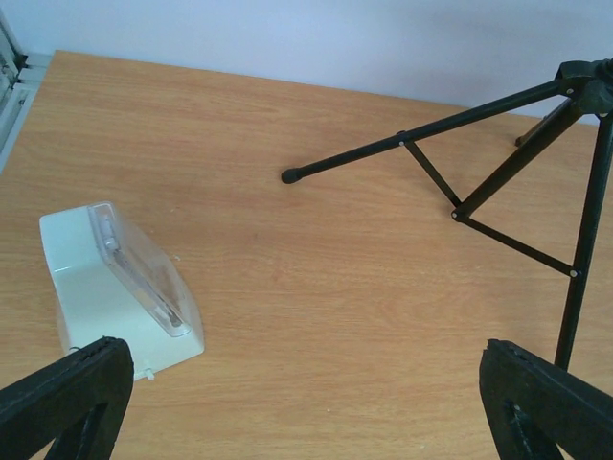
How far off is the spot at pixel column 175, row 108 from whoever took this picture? approximately 51.0 cm
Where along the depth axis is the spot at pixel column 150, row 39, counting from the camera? approximately 51.5 cm
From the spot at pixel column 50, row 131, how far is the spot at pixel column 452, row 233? approximately 52.7 cm
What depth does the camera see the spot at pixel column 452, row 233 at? approximately 50.2 cm
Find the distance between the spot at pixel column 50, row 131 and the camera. approximately 45.3 cm
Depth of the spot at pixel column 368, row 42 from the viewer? approximately 53.2 cm
